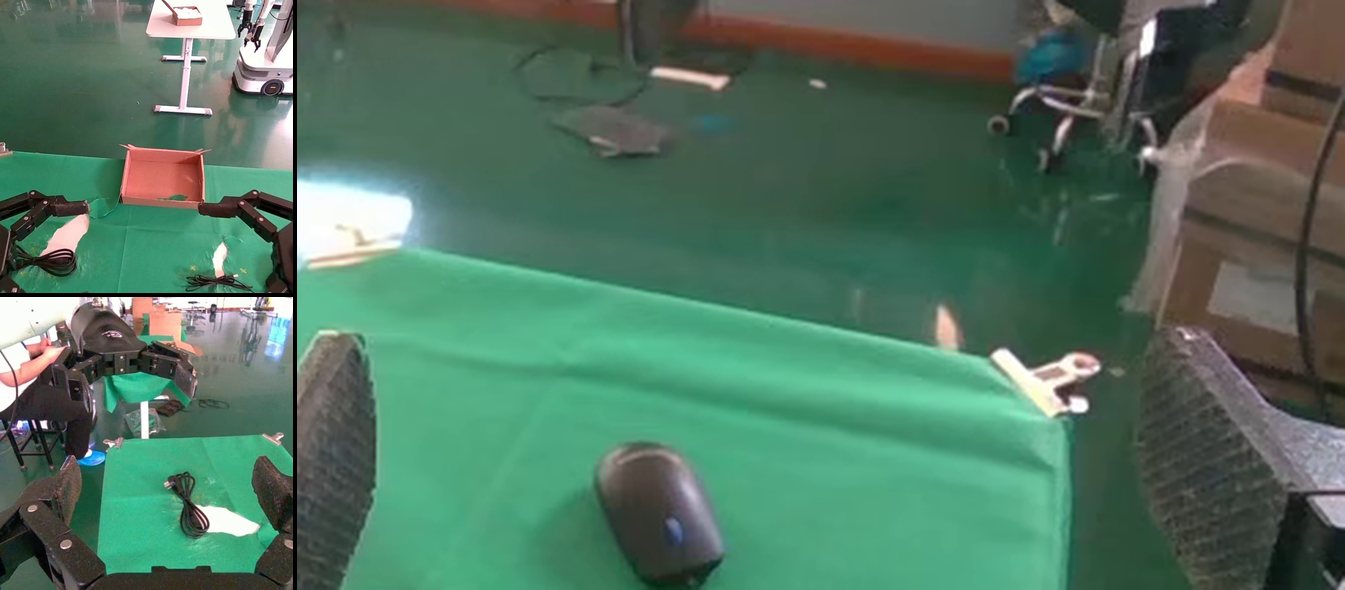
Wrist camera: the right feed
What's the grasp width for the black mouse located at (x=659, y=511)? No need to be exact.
Approx. 6 cm.
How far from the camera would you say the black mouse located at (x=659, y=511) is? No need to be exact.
Approx. 68 cm.
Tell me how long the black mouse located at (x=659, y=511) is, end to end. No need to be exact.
Approx. 9 cm.
